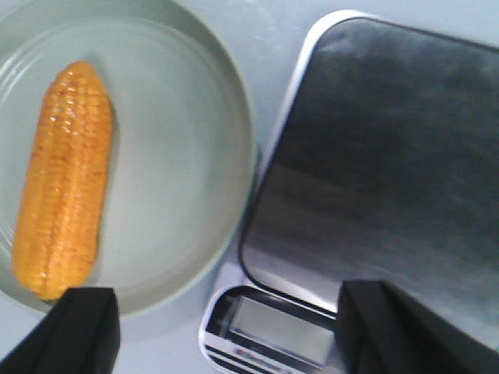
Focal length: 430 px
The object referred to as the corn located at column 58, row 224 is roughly 13.2 centimetres long.
